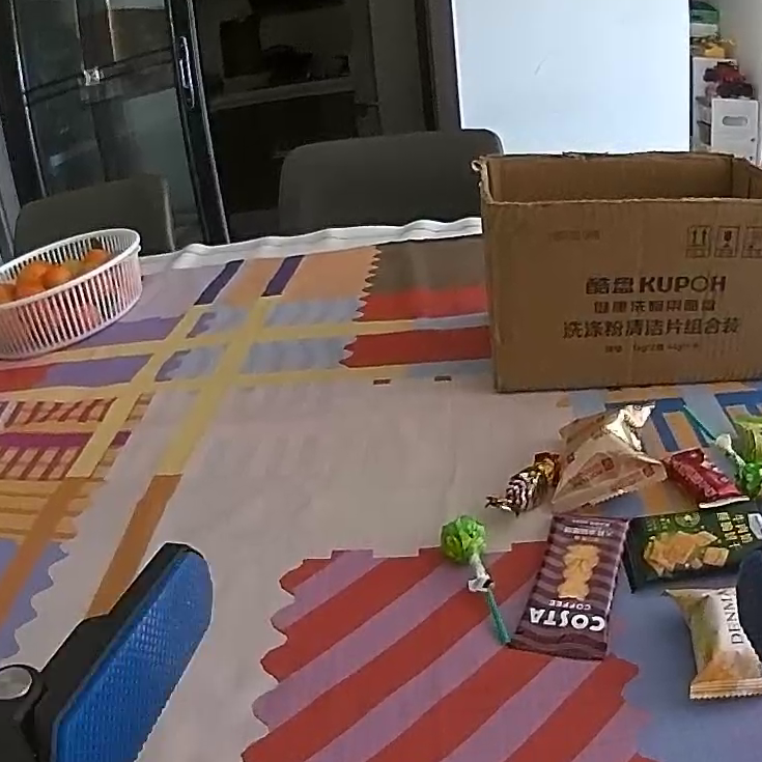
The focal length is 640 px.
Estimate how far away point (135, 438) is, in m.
0.464
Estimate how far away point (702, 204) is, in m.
0.399
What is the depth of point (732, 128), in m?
3.408
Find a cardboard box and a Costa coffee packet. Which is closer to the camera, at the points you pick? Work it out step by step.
Cardboard box: pixel (627, 269), depth: about 42.7 cm
Costa coffee packet: pixel (564, 620), depth: about 29.4 cm
Compare the depths: 29.4 < 42.7
Answer: Costa coffee packet
